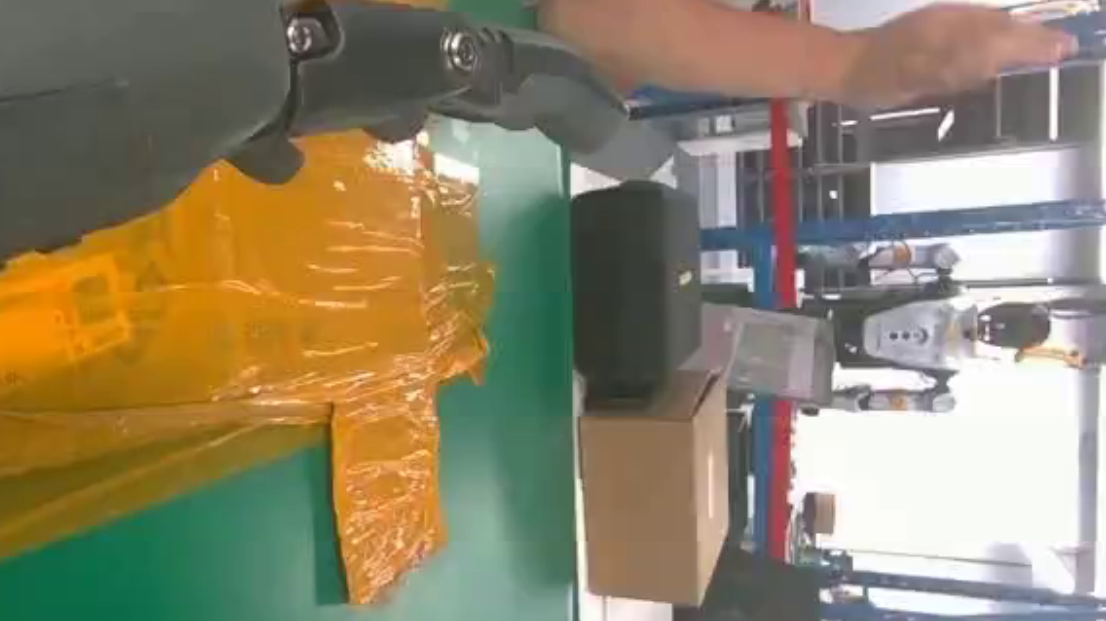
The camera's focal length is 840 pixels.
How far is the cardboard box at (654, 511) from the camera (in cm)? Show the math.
Actual span ≈ 21.0 cm
Edge pixels: (654, 403), (654, 600)
Span in pixels = 600 - 403 = 197 px
Distance = focal length × actual span / span in pixels = 840 × 21.0 / 197 = 89.5 cm
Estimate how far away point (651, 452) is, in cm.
85.3
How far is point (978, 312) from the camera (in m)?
2.789
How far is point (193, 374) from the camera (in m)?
0.355
